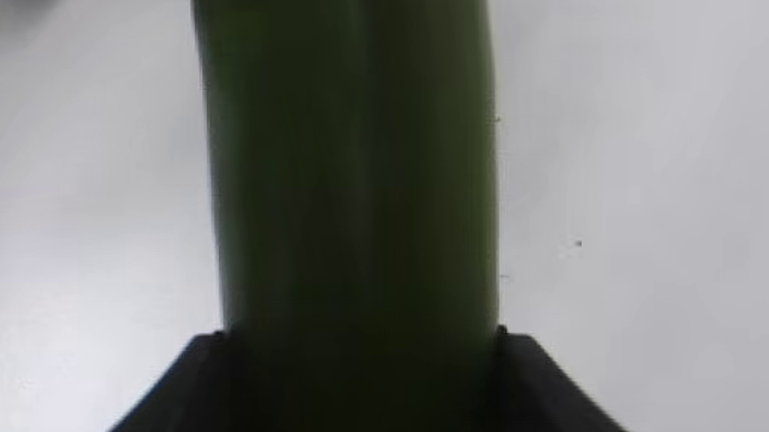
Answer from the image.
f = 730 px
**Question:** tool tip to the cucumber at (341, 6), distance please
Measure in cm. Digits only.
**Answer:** 6.0

